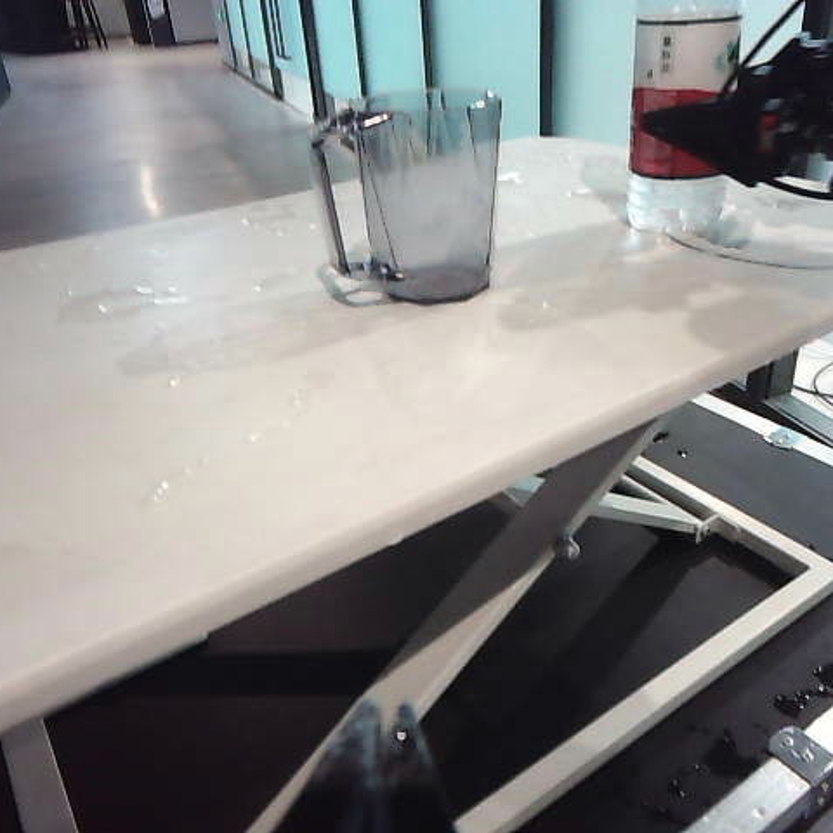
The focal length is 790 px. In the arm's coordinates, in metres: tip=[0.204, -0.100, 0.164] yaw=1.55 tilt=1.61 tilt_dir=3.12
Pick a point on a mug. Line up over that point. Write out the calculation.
Mug: at (410, 191)
Going straight down, the gripper lands: below the picture
Offset right in the picture ~ -0.020 m
Offset up in the picture ~ 0.354 m
Picture right, in the arm's axes = (cos(yaw), sin(yaw)) = (cos(1.55), sin(1.55)) = (0.021, 1.000)
Picture up, in the arm's axes = (-sin(yaw), cos(yaw)) = (-1.000, 0.021)
Move = offset right * picture right + offset up * picture up = -0.020 * (0.021, 1.000) + 0.354 * (-1.000, 0.021) = (-0.354, -0.013) m
Goal = tip + move = (0.204, -0.100) + (-0.354, -0.013) = (-0.150, -0.113) m
Length of the move = sqrt((-0.354)**2 + (-0.013)**2) = 0.354 m
Lined up already (within 0.02 m)? 0.354 >= 0.02, so no
